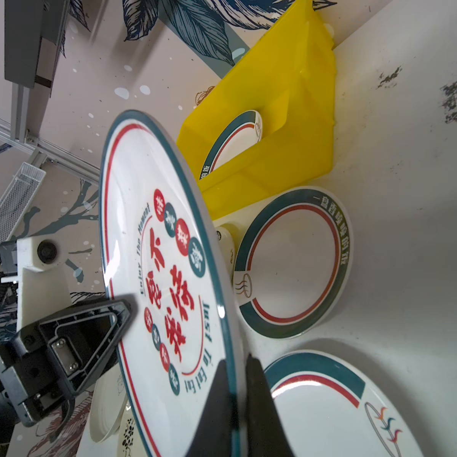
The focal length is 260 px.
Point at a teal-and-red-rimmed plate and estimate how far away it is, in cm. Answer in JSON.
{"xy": [295, 251], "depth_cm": 32.6}
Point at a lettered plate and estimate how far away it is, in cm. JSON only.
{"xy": [163, 259], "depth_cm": 15.5}
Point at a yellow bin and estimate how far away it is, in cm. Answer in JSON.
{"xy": [280, 81], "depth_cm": 47.2}
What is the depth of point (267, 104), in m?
0.517
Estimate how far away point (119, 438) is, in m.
0.461
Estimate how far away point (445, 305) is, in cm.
19.4
